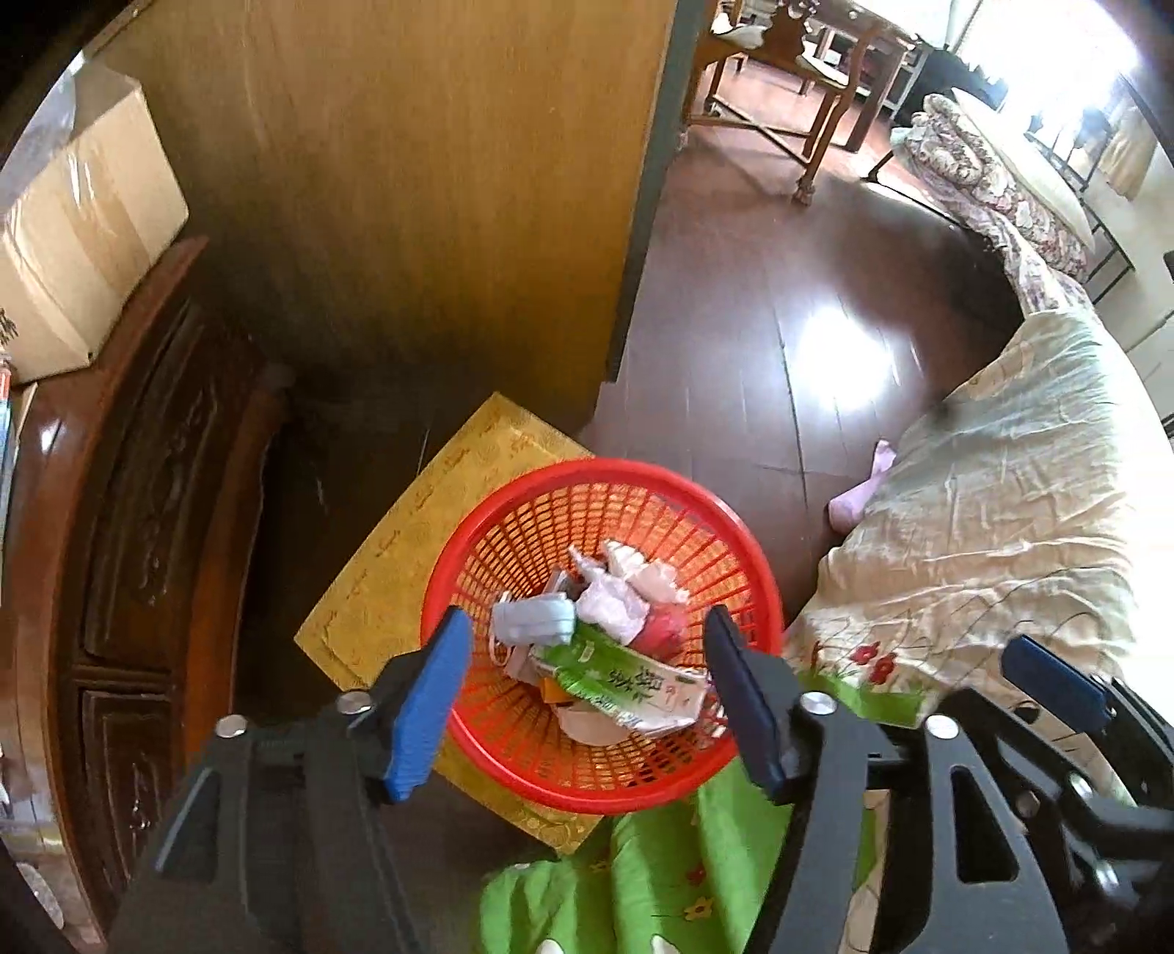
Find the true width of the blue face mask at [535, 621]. 3.6 cm.
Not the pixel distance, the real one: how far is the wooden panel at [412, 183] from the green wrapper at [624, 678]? 44.0 cm.
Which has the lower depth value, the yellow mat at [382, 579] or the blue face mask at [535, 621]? The blue face mask.
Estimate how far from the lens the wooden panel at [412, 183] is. 29.9 cm.
